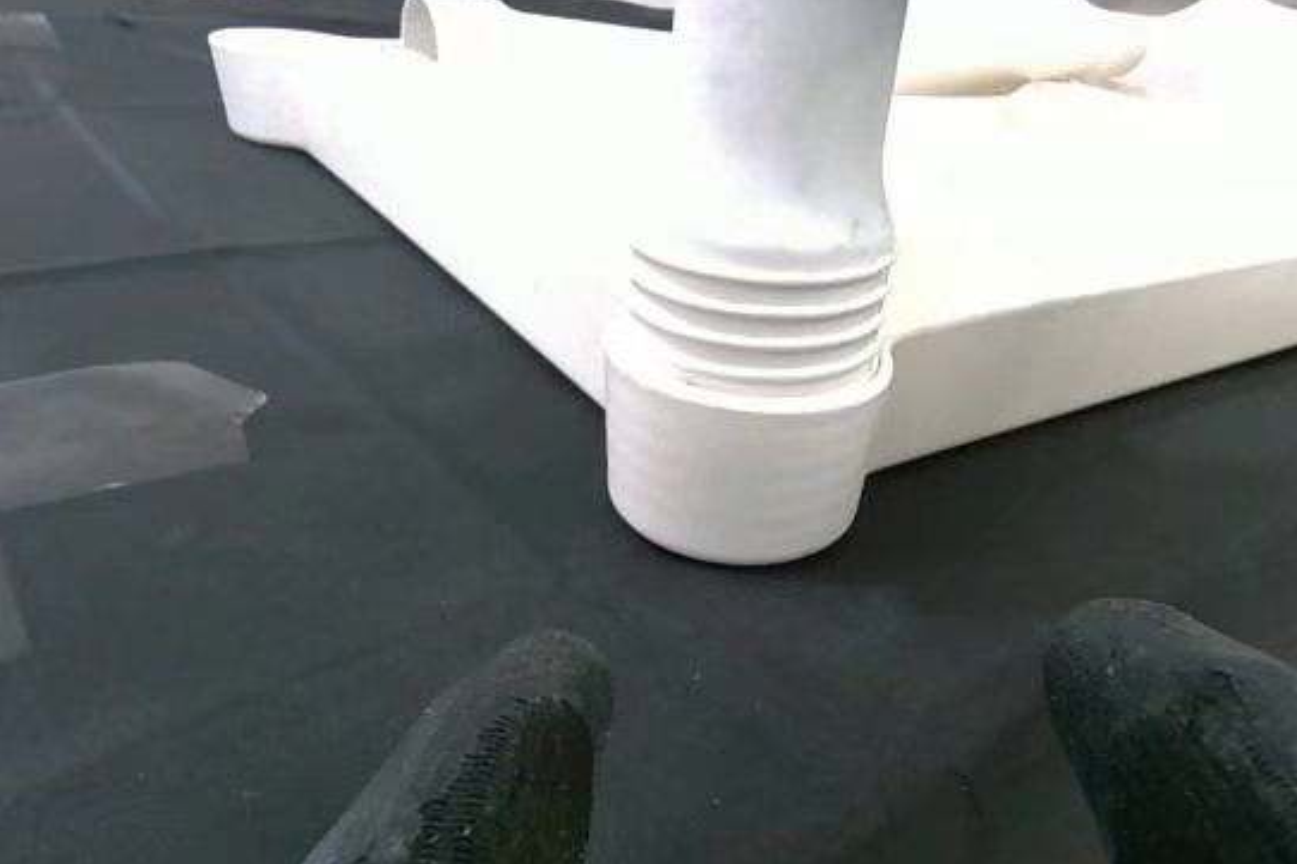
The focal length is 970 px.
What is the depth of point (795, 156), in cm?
15.2
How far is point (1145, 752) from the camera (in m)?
0.08
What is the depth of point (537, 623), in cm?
17.9
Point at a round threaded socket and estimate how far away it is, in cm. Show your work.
Position in the image: (745, 446)
Edge pixels: (608, 449), (864, 463)
Size in the image = sqrt((864 - 608)^2 + (463 - 449)^2) = 256 px
Real size ≈ 5.1 cm
Distance = focal length * real size / size in the image = 970 * 5.1 / 256 = 19.3 cm
